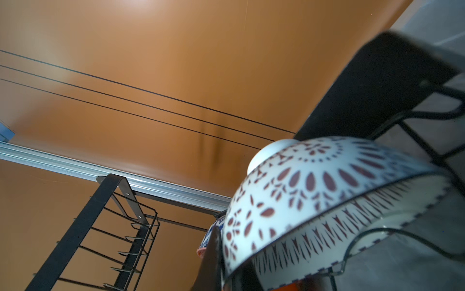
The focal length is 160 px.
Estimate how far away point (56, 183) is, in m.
0.569
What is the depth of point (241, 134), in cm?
34.2
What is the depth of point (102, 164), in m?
0.582
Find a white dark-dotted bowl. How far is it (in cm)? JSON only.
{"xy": [335, 187], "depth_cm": 5.1}
